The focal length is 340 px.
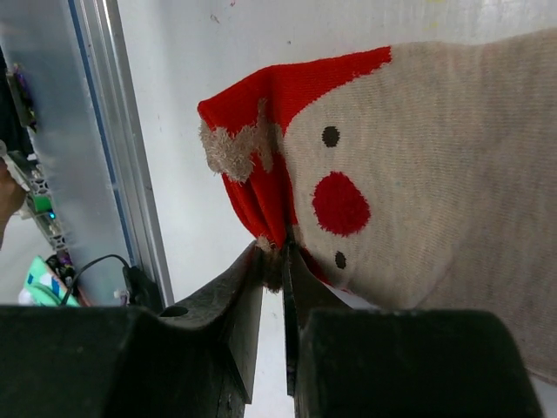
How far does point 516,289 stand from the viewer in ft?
0.252

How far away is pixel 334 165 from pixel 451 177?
1.40 inches

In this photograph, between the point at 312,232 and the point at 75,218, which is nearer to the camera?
the point at 312,232

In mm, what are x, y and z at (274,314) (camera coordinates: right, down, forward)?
(-6, 57, 182)

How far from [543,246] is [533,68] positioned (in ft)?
0.117

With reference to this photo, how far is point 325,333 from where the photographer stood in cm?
3.3

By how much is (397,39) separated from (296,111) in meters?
0.036

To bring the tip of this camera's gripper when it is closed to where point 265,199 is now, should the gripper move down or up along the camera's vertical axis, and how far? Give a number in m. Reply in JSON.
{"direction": "up", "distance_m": 0.021}

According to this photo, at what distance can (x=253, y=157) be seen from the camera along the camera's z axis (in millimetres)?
122

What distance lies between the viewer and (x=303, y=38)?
0.383 feet

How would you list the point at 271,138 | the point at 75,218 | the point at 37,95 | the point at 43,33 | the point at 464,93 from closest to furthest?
the point at 464,93, the point at 271,138, the point at 43,33, the point at 37,95, the point at 75,218

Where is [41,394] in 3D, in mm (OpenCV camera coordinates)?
(-21, 16, 30)

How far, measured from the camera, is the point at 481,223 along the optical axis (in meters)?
0.077

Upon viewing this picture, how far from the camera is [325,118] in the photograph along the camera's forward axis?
0.104m

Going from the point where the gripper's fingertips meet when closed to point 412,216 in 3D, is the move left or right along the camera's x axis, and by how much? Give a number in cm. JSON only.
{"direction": "right", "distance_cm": 3.9}

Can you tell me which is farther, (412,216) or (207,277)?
(207,277)

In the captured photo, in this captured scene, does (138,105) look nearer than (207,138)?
No

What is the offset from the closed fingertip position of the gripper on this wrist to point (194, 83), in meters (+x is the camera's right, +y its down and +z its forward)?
(-0.041, -0.082, 0.026)

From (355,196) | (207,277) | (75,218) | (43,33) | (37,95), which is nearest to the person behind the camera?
(355,196)

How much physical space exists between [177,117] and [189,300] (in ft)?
0.468

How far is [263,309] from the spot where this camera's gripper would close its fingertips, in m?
0.055

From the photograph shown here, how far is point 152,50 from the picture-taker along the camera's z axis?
19.9 centimetres

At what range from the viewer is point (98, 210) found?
1.315 feet

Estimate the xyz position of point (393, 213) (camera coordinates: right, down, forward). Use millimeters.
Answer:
(30, 2, 94)

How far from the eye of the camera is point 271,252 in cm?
13.6
